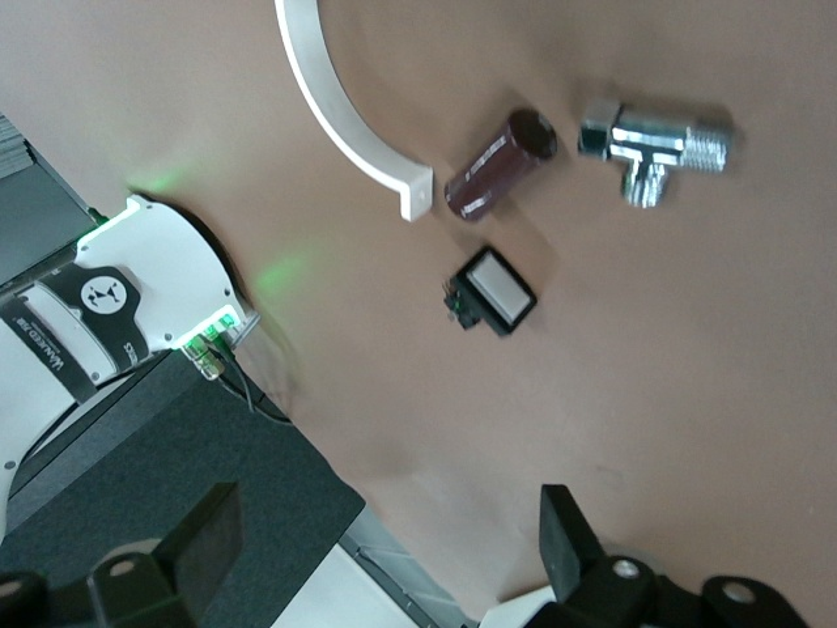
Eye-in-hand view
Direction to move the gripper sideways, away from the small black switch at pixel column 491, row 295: left.
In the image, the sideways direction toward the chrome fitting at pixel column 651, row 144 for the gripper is right.
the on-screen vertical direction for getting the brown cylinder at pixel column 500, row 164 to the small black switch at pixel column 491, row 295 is down
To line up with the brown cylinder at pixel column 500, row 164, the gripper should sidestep right.
